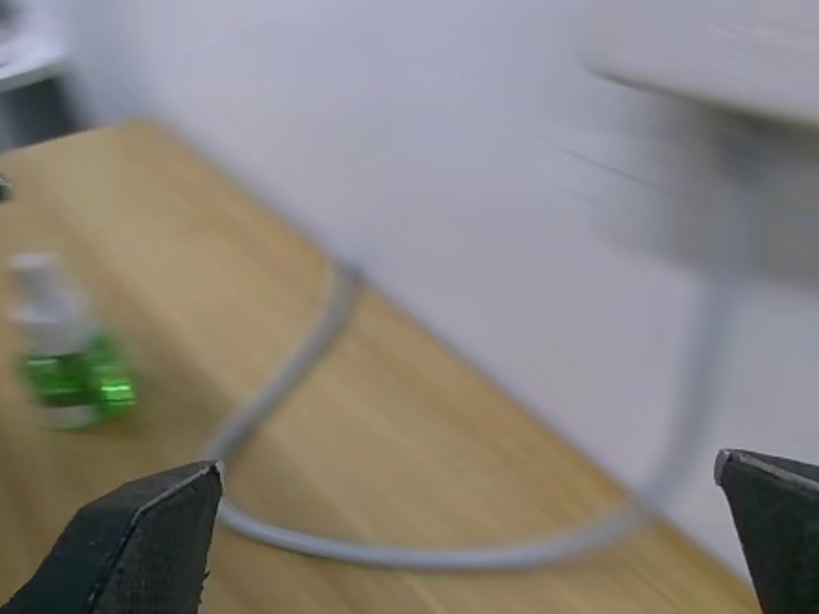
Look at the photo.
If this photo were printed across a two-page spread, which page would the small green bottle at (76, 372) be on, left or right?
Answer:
left
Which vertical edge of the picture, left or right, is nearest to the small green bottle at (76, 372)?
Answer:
left
